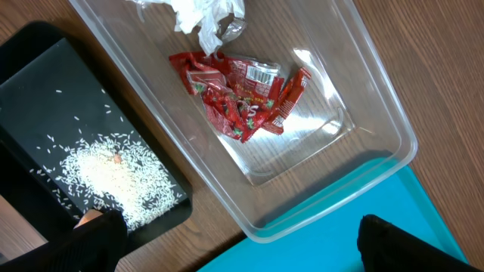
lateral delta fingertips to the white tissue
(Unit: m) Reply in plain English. The horizontal offset in the image from the tool tip to the white tissue is 0.042 meters left.
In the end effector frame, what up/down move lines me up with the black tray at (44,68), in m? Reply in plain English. Seen from the wrist camera, the black tray sits off the gripper axis vertically, at 0.018 meters up.
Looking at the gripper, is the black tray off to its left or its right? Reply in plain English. With respect to the fingers, the black tray is located on the left.
